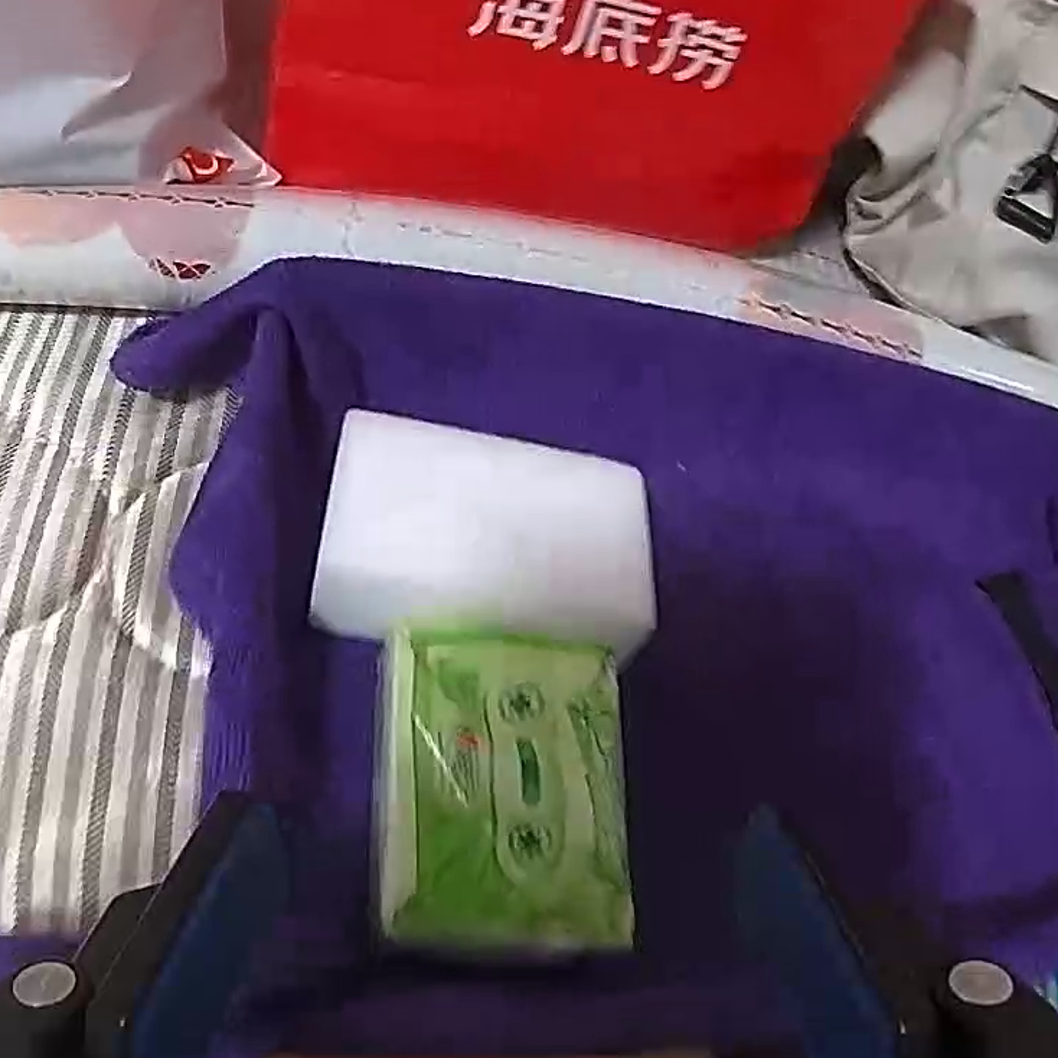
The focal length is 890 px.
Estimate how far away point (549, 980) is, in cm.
17.3
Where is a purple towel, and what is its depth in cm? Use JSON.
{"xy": [845, 619], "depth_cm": 26.8}
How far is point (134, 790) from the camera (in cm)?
18.9
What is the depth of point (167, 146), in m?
0.261
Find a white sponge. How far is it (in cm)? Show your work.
Location: (485, 532)
Opposite edges: (324, 519), (653, 573)
Apparent span = sqrt((653 - 324)**2 + (573 - 519)**2) = 333 px
Actual span ~ 8.0 cm
Distance = focal length * actual span / apparent span = 890 * 8.0 / 333 = 21.4 cm
